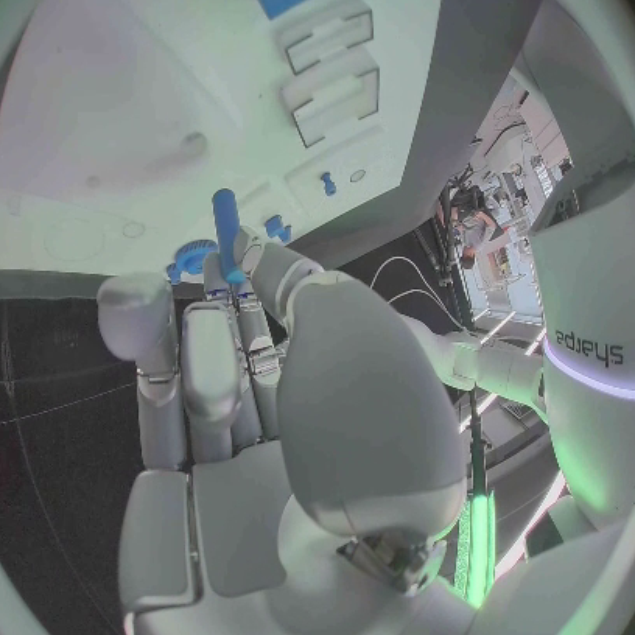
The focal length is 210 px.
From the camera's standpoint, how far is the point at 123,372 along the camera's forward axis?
52.0cm

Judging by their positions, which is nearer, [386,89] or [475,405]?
[386,89]

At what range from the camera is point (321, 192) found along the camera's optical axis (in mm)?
248

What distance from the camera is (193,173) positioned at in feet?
0.45

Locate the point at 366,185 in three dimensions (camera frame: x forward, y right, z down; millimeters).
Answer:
(281, 74, -154)

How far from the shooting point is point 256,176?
17.8 centimetres

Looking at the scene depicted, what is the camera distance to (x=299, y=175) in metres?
0.20

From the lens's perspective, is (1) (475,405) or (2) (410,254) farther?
(2) (410,254)

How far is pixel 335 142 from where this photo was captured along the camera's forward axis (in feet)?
0.57

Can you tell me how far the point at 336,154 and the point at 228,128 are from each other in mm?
116

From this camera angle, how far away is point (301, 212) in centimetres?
27.4

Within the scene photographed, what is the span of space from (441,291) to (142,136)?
0.85 metres

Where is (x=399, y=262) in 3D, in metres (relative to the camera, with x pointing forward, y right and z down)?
(0.736, 0.305, -0.162)

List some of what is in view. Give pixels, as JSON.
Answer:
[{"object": "blue peg", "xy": [224, 231]}]

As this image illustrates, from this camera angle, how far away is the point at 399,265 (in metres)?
0.74

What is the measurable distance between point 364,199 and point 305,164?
0.542ft

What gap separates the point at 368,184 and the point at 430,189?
0.22 m

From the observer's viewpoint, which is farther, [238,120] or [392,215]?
[392,215]
